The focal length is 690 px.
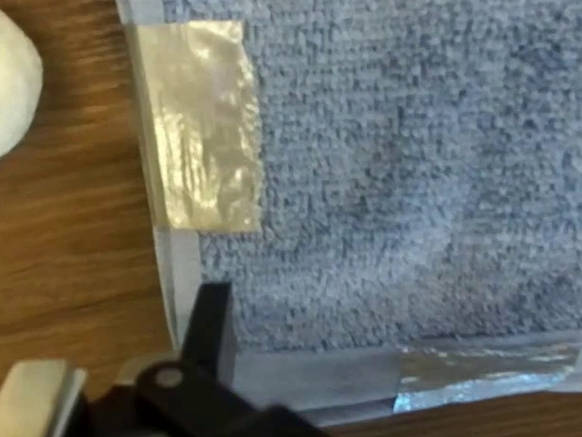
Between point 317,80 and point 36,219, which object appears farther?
point 36,219

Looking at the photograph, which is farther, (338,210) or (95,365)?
(95,365)

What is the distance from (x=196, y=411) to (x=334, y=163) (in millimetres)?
84

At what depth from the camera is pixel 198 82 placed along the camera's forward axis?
0.552 feet

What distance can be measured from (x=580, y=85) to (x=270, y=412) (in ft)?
0.373

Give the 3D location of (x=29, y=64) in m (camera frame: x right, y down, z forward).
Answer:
(-0.062, -0.037, 0.166)

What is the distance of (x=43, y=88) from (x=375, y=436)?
142 mm

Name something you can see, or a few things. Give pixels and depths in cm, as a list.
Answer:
- towel (499, 122): 16.7 cm

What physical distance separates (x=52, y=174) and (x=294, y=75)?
2.81 inches

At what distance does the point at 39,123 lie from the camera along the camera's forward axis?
181 millimetres

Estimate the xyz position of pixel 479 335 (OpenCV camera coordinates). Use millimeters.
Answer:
(51, 32, 185)

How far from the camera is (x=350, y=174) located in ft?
0.566

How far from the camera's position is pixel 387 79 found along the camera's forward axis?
166mm

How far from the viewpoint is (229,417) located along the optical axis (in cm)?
10.0

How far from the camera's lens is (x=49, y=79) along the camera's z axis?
0.178 m

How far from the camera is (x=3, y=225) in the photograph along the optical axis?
19.0 cm

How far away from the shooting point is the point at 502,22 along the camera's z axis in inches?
6.26
